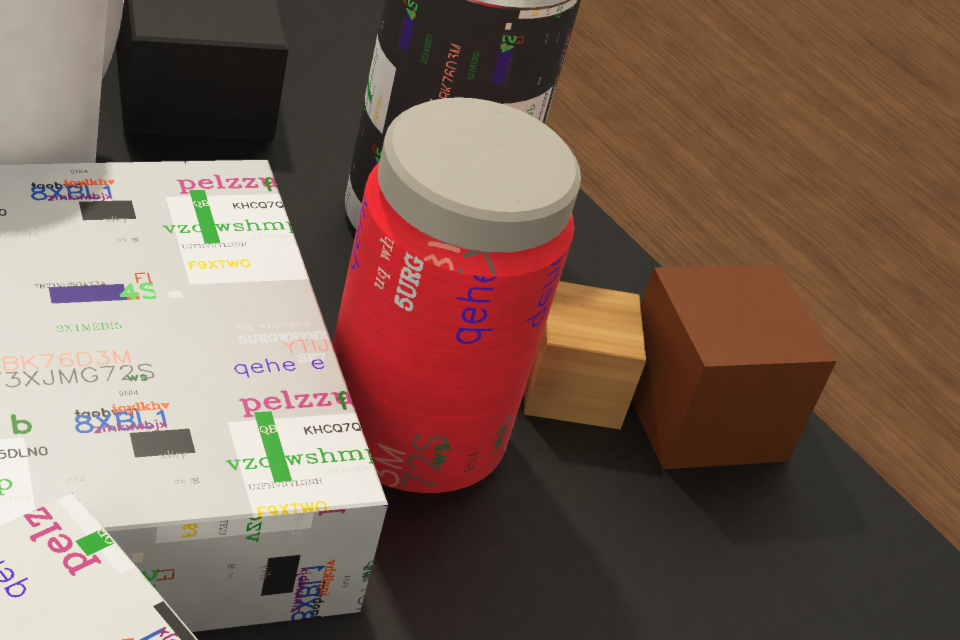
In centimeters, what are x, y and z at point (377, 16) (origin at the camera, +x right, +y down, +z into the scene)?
(-4.6, -13.5, 75.5)

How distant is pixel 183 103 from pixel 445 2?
139mm

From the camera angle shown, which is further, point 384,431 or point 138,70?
point 138,70

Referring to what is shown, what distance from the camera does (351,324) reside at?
20.20 inches

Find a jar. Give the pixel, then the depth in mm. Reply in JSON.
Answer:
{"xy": [452, 286], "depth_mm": 481}

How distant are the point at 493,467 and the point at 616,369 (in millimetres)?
55

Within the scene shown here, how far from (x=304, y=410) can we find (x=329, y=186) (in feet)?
0.59

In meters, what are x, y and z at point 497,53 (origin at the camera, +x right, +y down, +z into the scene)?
(0.006, -0.089, 0.563)

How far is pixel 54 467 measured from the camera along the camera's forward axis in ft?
1.50

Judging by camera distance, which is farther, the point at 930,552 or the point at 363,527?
the point at 930,552

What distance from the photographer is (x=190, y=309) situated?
513 mm

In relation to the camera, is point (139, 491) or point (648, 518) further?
point (648, 518)

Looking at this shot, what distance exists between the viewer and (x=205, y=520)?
45.4cm

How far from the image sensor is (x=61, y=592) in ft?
1.31

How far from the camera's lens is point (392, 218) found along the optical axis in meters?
0.48

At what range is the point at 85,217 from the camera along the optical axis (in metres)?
0.54

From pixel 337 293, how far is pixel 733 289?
0.464 ft

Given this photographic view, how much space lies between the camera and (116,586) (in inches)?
15.95
